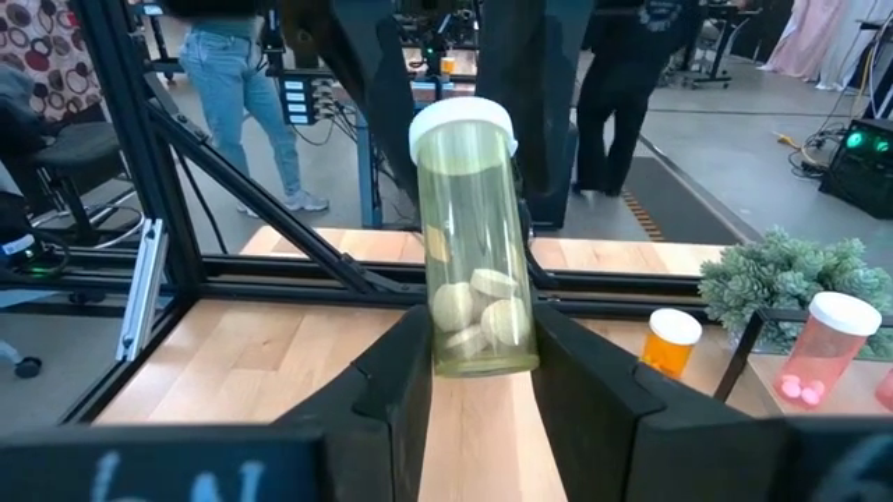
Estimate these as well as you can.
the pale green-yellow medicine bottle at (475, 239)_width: 22 millimetres
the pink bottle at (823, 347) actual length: 65 millimetres
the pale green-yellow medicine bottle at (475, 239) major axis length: 65 millimetres
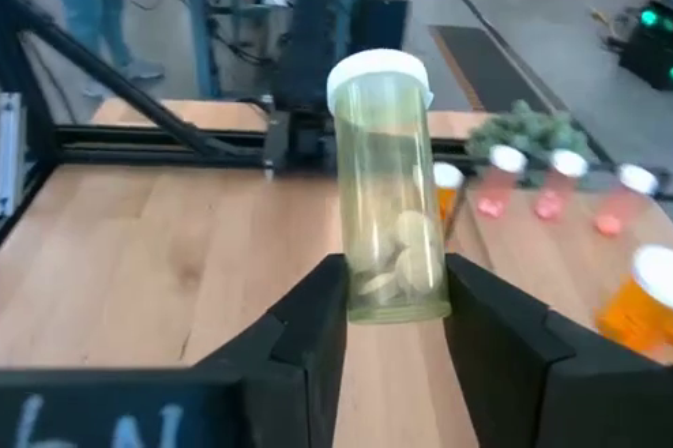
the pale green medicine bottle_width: 22 millimetres
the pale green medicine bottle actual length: 66 millimetres
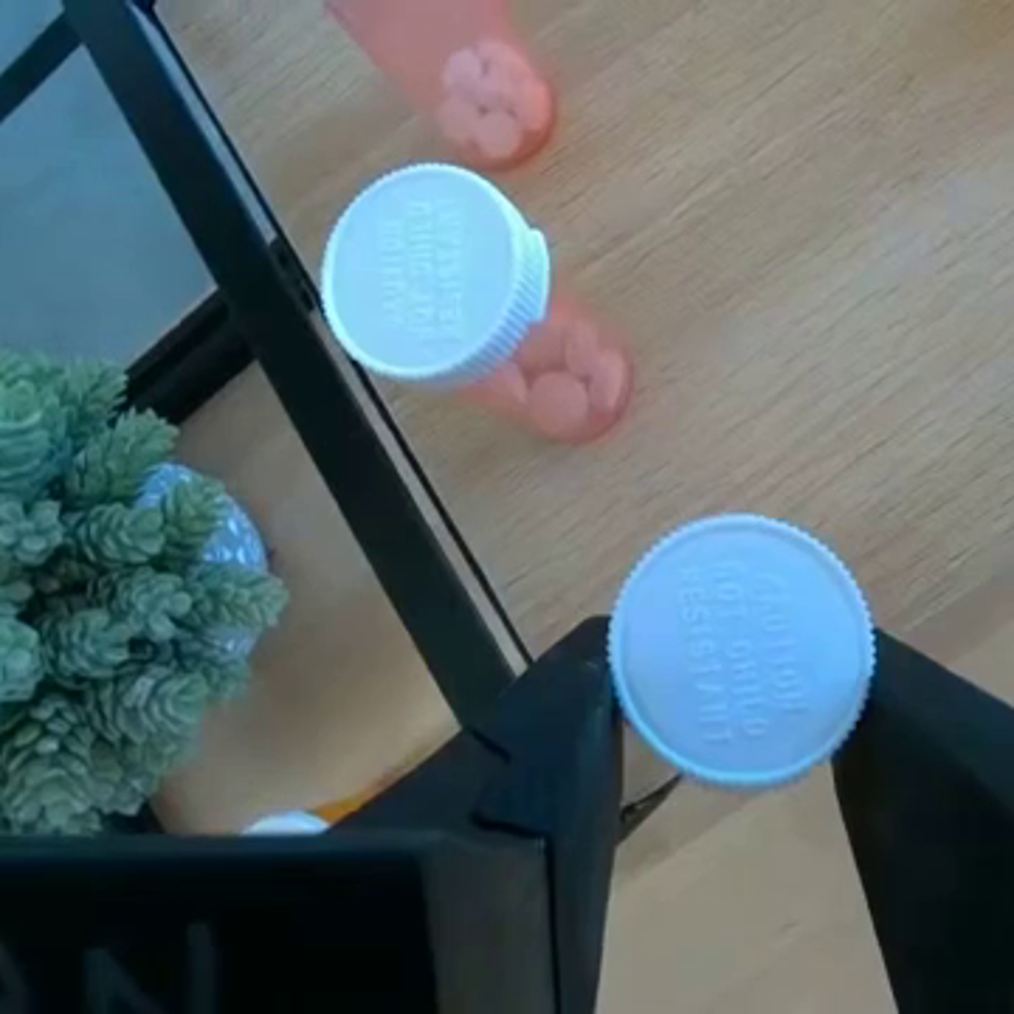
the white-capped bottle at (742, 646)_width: 26 millimetres
